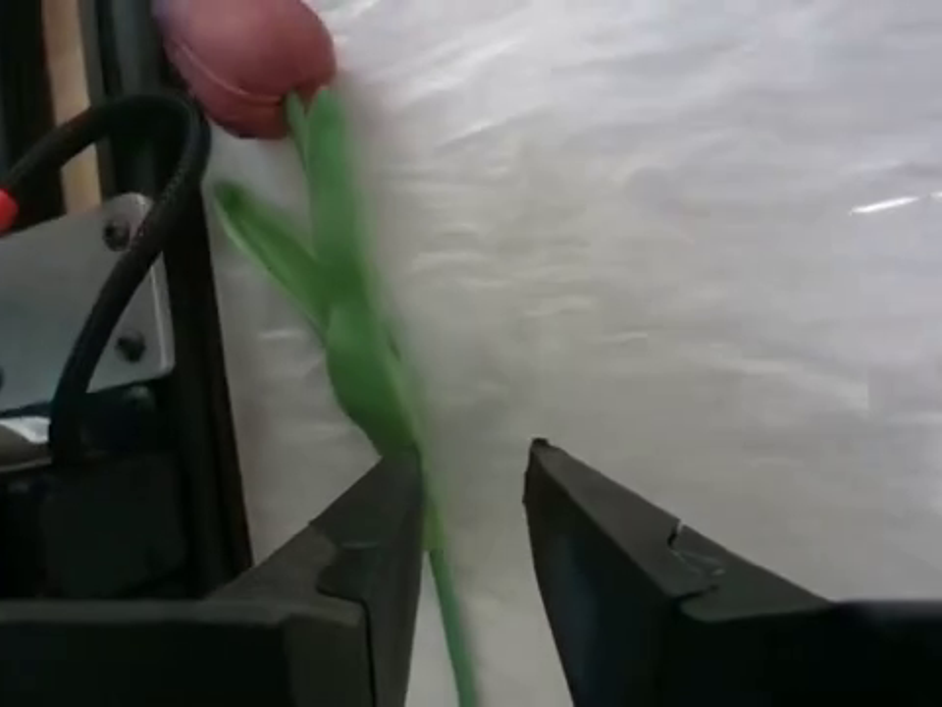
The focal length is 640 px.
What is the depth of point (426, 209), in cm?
16.8
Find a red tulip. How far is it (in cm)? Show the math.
Location: (248, 46)
Edge pixels: (177, 68), (334, 68)
Apparent size = 334 - 177 = 157 px
True size: about 3.9 cm
Depth = focal length * true size / apparent size = 640 * 3.9 / 157 = 15.9 cm
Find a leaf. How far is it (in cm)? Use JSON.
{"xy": [258, 226], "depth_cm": 17.4}
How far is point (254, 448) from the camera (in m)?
0.18
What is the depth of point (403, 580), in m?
0.08
